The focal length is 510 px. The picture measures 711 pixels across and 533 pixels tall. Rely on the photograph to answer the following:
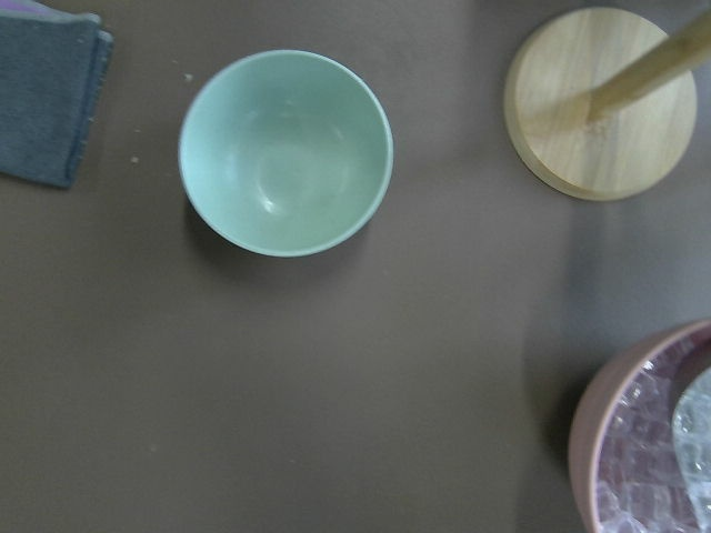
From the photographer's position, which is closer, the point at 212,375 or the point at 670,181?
the point at 212,375

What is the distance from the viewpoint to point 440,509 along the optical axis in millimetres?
380

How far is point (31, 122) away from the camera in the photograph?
0.36 meters

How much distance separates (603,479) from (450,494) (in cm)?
10.7

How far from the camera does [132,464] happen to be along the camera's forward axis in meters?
0.37

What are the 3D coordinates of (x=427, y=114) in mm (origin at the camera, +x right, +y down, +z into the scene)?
(54, -115, 393)

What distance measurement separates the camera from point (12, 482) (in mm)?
360

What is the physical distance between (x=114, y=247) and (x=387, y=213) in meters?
0.20

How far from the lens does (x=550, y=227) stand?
395mm

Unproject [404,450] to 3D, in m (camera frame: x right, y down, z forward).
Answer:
(0.036, 0.137, 0.380)

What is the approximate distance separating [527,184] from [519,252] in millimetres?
53

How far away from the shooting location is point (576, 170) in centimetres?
38.6

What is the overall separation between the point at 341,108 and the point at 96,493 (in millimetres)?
322

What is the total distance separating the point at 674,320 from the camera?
1.304 feet

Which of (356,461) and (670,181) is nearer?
(356,461)

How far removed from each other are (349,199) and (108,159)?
179mm

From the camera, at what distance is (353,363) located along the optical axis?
38.0cm

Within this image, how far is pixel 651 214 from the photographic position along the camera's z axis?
40.1 centimetres

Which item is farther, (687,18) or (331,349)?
(687,18)

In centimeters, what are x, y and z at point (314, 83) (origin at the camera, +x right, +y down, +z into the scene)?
(-2.8, -12.3, 34.8)

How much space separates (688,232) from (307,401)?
0.32 metres
